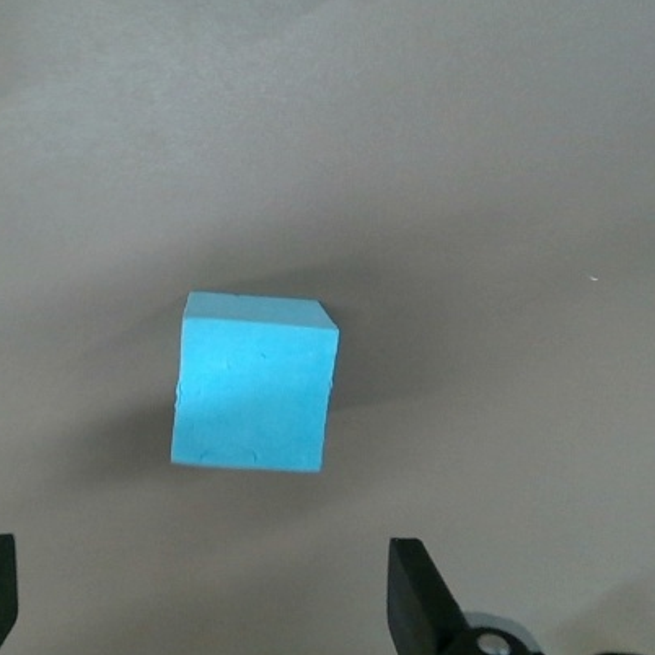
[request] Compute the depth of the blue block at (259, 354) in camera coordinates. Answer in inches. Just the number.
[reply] 10
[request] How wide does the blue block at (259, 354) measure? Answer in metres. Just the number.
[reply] 0.06
